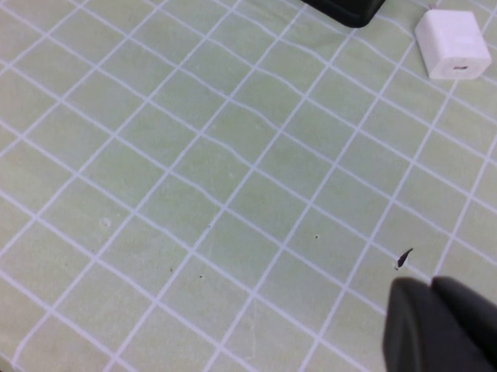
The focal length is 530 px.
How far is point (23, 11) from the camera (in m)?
0.419
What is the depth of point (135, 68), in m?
0.411
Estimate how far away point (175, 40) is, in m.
0.430
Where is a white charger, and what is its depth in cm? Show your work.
Position in the image: (453, 42)
Edges: (440, 10), (464, 79)
Span in pixels = √((464 - 440)² + (79 - 10)²) = 73 px
True span ≈ 6.3 cm
Distance from the camera = focal length × true span / span in pixels = 530 × 6.3 / 73 = 45.7 cm
